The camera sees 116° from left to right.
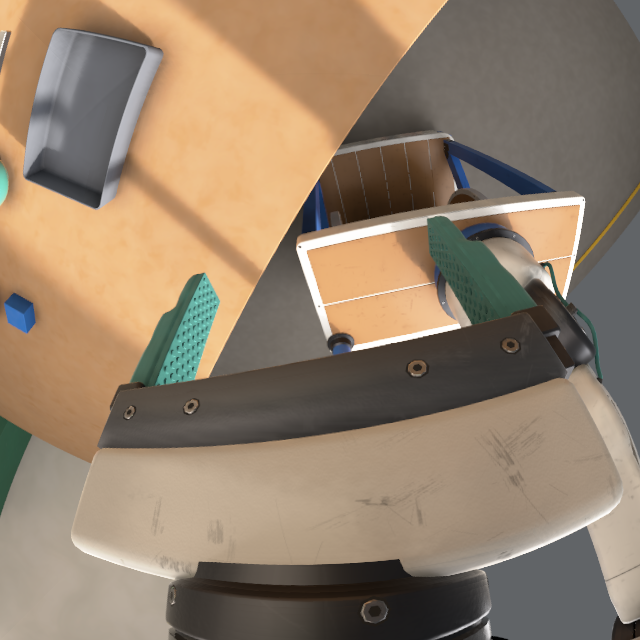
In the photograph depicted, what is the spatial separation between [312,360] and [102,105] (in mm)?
448

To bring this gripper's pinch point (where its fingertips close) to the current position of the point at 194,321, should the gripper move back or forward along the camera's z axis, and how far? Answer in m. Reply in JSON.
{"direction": "back", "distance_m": 0.018}

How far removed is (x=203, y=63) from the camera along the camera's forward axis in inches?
10.51

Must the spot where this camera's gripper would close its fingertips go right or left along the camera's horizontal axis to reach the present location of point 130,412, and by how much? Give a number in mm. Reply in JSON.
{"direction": "left", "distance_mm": 47}

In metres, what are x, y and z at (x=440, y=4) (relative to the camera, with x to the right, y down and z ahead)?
(0.142, -0.371, 0.216)

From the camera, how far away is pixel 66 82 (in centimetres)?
23.5

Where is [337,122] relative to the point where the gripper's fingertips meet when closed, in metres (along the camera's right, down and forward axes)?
(0.023, -0.208, 0.176)

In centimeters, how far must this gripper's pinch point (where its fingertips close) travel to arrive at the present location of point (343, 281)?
35.2

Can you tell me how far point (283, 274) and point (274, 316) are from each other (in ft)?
0.86

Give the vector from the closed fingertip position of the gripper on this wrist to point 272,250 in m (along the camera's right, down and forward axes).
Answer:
(-0.066, -0.071, 0.290)

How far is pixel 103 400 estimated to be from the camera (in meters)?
0.69

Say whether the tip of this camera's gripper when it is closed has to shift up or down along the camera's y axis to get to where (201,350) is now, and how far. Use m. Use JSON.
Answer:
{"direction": "down", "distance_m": 0.042}

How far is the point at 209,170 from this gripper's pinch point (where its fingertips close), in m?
0.30

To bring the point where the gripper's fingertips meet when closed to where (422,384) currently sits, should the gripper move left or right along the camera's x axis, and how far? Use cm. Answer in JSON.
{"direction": "right", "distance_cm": 2.1}

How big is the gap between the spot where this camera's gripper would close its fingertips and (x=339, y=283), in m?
0.35

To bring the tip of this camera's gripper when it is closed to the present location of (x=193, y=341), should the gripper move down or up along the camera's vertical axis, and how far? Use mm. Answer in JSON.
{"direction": "down", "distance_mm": 38}

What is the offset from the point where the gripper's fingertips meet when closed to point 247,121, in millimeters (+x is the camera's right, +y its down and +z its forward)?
(-86, -211, 171)

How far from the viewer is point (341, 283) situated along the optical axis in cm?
50.1

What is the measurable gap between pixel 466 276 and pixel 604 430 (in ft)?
0.94

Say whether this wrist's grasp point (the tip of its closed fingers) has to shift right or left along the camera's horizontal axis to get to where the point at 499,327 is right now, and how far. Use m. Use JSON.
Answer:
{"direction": "right", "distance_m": 0.041}
